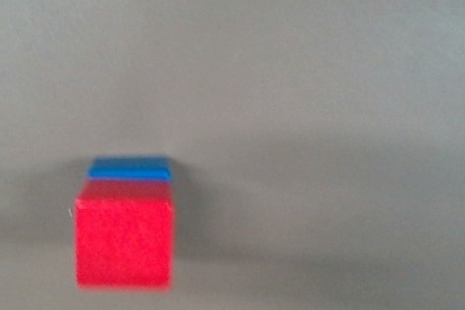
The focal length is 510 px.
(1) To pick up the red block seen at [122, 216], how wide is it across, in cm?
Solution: approx. 4.9 centimetres
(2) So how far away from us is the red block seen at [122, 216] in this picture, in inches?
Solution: approx. 10.1 inches
